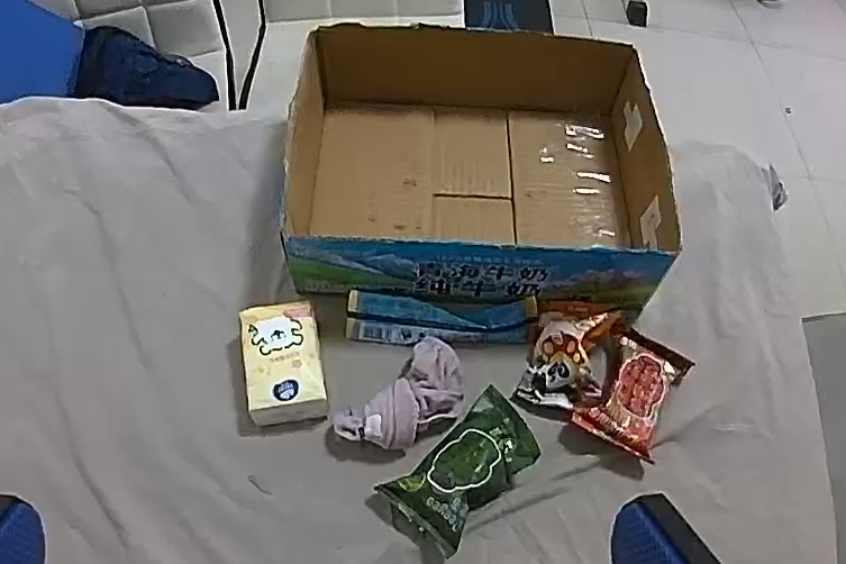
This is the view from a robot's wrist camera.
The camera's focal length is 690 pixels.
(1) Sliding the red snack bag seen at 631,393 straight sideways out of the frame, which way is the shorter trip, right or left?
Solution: right
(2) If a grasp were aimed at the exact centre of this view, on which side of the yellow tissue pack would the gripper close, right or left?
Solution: right
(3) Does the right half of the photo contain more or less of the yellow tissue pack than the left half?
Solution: less
